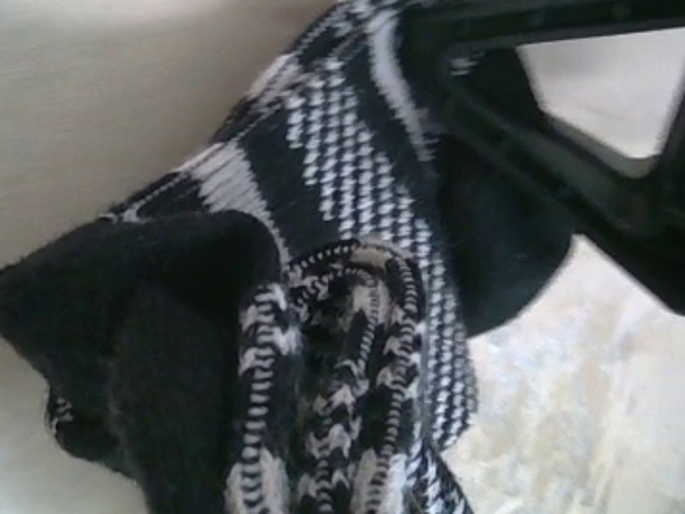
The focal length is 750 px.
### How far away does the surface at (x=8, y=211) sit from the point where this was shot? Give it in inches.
4.5 in

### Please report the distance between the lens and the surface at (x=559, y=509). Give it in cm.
27.3 cm

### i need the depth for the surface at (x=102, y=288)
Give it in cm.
7.5 cm

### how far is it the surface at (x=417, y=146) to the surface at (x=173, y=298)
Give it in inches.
3.4 in

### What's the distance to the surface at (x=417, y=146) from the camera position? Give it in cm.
15.3 cm

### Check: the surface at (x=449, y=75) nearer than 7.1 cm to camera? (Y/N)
N

